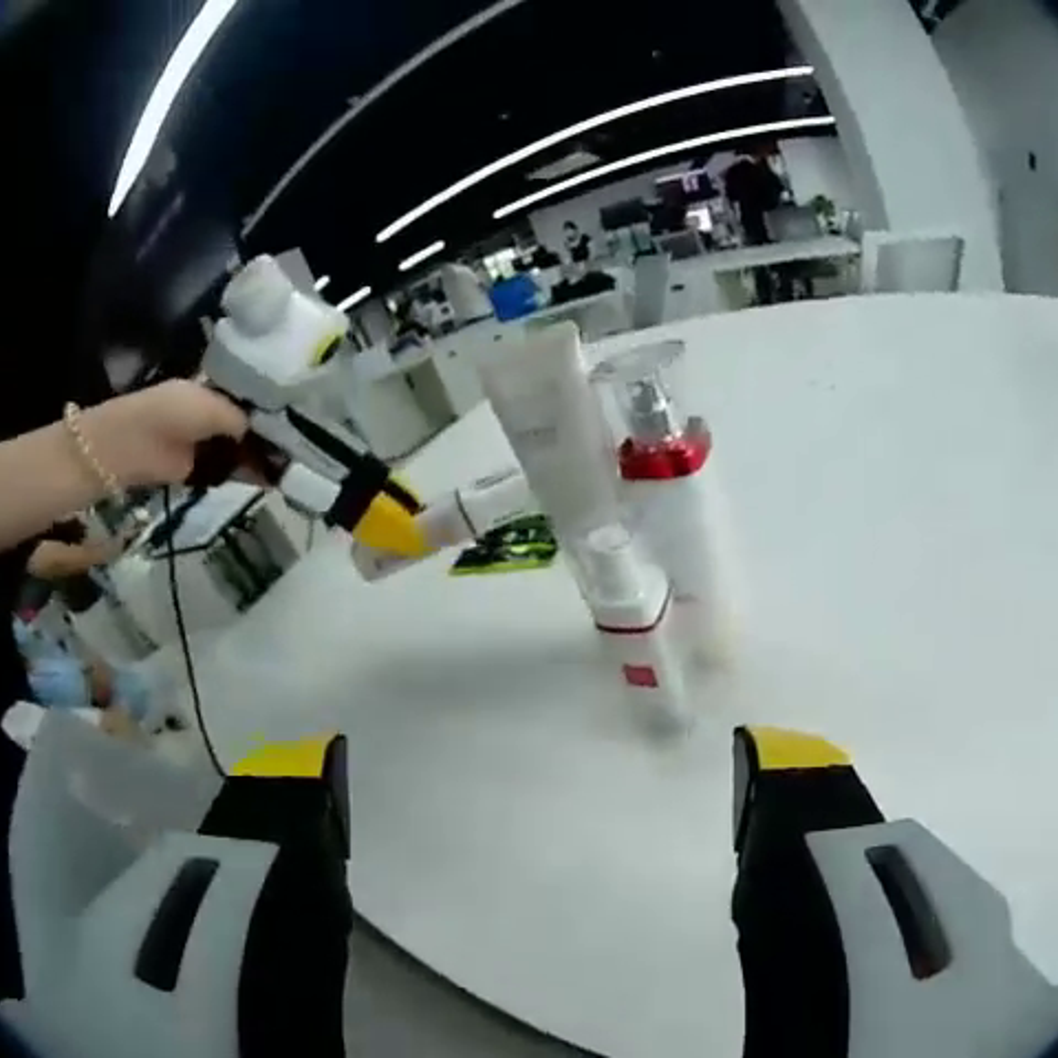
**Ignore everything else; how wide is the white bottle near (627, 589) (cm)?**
3 cm.

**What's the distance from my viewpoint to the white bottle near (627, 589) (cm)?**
17 cm.

